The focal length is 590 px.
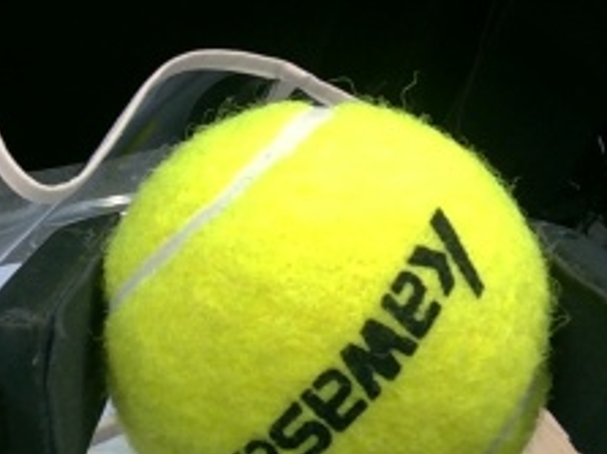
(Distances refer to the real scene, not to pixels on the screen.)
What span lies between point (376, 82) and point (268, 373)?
1499mm

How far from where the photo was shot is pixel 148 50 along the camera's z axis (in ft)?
4.11

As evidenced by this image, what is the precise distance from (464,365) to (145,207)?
0.05 meters

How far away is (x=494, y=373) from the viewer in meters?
0.07

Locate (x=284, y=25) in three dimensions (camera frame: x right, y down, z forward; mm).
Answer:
(-45, -462, 1349)

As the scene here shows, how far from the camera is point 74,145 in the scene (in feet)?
4.42

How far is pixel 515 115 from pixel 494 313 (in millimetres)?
1486

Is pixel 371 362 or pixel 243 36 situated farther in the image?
pixel 243 36

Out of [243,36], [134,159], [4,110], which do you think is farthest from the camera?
[243,36]

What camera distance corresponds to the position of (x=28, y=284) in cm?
7.5

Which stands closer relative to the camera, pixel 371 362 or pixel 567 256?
pixel 371 362

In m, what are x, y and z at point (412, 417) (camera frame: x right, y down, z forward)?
(0.013, 0.022, 0.071)

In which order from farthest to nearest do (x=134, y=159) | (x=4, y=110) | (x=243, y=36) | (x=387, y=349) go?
(x=243, y=36)
(x=4, y=110)
(x=134, y=159)
(x=387, y=349)

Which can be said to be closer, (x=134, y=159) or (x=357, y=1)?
(x=134, y=159)

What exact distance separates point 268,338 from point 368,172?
0.02 m

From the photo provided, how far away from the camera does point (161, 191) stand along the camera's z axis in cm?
7.8

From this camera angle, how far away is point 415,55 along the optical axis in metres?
1.41

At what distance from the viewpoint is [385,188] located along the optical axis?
7.1cm

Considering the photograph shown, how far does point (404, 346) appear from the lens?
0.227 ft

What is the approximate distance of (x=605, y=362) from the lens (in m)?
0.08

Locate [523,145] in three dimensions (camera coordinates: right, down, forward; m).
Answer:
(0.550, -0.206, 1.520)

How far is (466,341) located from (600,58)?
147.2 cm
